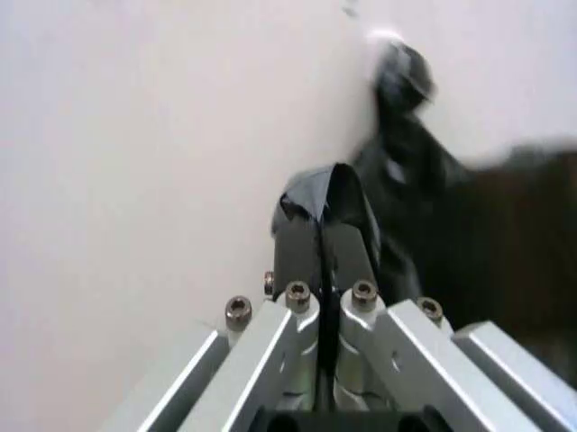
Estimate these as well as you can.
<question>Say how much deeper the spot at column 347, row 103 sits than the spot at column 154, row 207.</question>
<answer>2.2 inches</answer>
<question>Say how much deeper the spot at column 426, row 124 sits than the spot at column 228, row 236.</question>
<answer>2.6 inches</answer>
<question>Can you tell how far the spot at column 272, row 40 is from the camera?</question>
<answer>13.7 inches</answer>
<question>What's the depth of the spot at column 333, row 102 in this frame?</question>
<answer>14.9 inches</answer>
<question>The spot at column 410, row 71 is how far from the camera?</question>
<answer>14.4 inches</answer>
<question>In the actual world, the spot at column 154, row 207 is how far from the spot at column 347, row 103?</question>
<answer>10.1 inches</answer>
